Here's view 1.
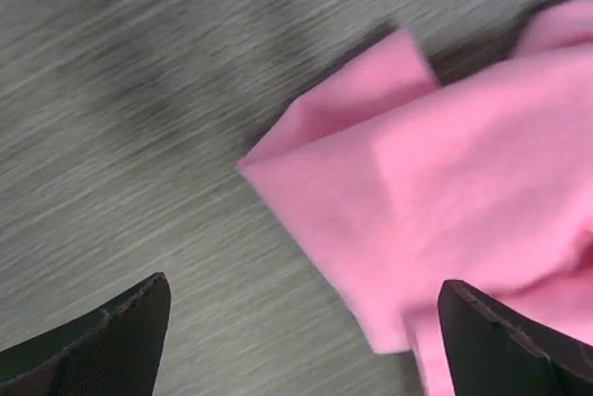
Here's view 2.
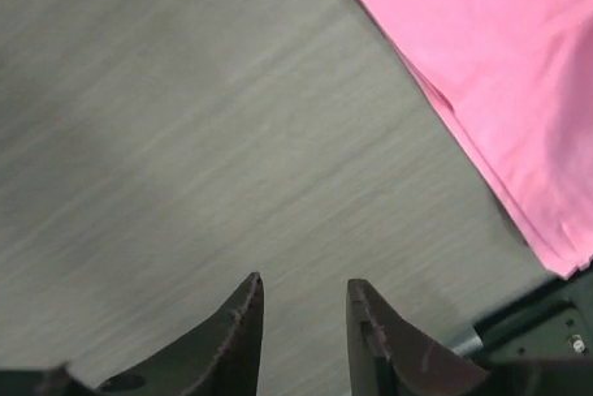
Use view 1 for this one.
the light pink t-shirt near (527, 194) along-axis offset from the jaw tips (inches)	1.6
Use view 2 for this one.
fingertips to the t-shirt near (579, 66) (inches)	8.0
